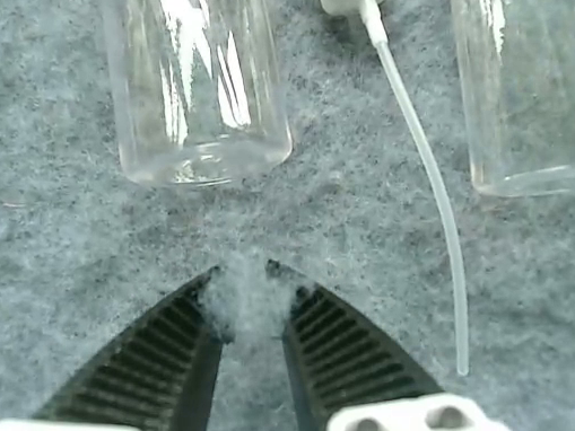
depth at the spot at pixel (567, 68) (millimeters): 136
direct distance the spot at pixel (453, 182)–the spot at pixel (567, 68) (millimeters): 40
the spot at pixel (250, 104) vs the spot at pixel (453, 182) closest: spot at pixel (250, 104)
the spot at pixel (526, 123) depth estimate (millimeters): 145
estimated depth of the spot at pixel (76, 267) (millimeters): 141
